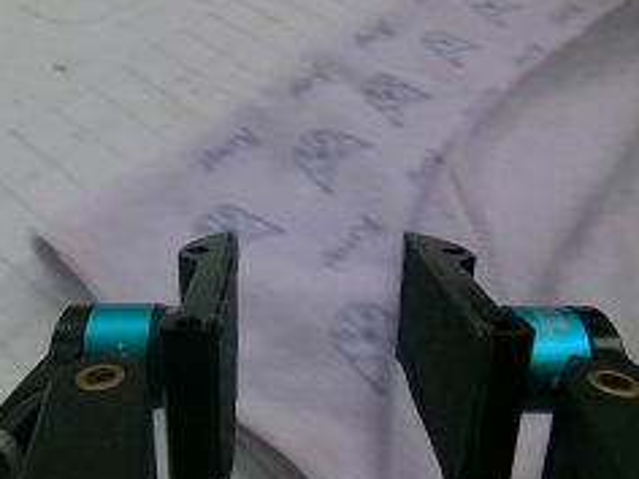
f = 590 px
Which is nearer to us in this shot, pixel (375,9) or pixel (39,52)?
The closer one is pixel (39,52).
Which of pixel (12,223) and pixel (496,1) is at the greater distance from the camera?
Probably pixel (496,1).
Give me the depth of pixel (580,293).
I'd say 22.2 cm.
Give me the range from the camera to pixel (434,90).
Maybe 28.3 cm.
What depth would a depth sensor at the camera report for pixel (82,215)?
About 20.4 cm.
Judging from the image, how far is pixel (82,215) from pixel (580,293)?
My estimate is 18.3 cm.
